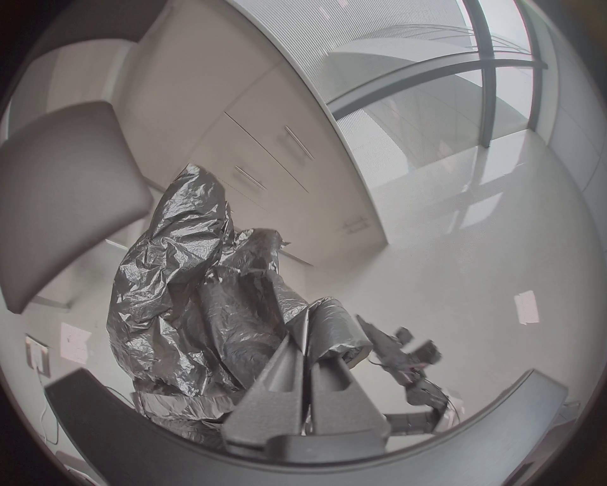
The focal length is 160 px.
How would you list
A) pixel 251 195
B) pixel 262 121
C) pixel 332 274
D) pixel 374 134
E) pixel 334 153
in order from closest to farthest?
pixel 262 121, pixel 334 153, pixel 251 195, pixel 374 134, pixel 332 274

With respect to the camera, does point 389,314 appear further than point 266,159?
Yes

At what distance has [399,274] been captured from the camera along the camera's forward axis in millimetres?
1020

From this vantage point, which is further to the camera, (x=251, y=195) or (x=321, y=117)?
(x=251, y=195)

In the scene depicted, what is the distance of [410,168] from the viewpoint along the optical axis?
1.114 m

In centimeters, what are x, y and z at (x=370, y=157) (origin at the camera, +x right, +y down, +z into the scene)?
(48.0, -61.6, 103.6)

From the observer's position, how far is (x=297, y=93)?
1.115 ft

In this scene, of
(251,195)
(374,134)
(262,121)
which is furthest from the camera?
(374,134)

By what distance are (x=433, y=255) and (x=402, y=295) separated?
1.141 feet

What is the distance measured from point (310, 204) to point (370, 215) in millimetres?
348

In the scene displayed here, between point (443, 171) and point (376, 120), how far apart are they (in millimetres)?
769

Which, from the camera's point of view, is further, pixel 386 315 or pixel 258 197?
pixel 386 315

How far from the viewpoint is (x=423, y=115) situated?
72.0cm

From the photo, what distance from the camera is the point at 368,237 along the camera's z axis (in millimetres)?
1067

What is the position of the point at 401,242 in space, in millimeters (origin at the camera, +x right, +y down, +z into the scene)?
(714, -2, 1088)

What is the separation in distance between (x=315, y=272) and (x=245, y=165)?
110.0 centimetres

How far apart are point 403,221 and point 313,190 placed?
0.859m

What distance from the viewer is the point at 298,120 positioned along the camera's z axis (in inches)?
16.21

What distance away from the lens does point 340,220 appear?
2.889 ft

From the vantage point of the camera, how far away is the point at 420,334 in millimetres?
799

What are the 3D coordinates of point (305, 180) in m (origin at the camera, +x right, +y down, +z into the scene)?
(0.008, -0.248, 0.624)

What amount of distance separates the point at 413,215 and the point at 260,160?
3.754 feet

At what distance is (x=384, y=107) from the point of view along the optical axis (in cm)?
70.8
